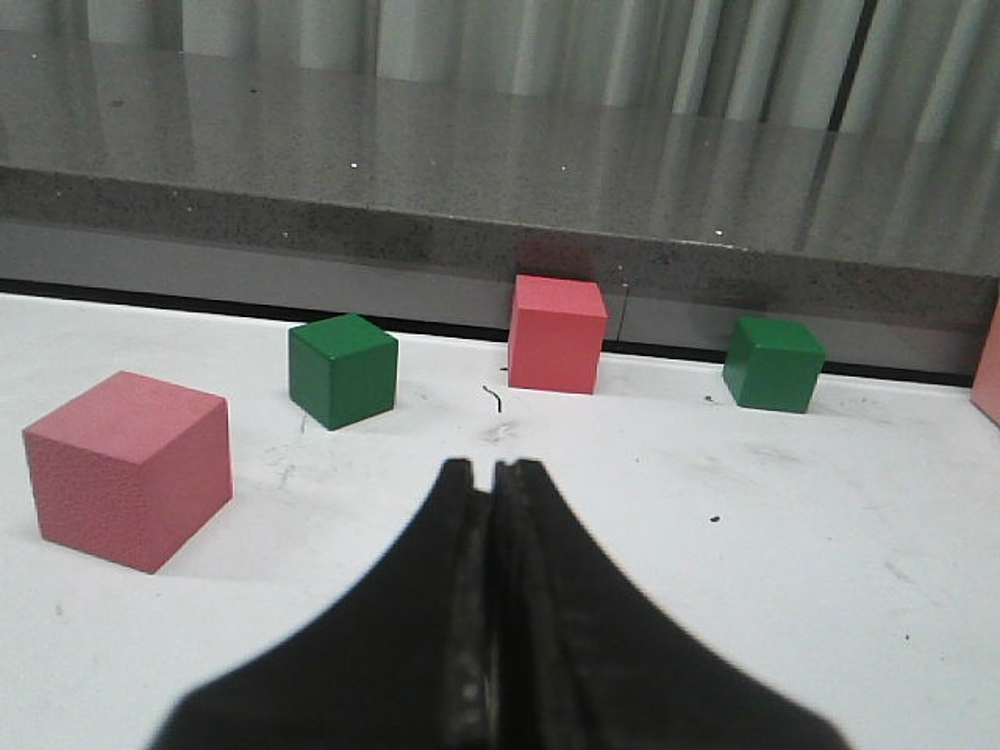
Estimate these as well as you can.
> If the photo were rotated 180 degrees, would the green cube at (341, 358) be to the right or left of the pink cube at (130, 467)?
left
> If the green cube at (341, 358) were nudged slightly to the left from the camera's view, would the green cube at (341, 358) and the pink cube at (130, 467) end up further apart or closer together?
closer together
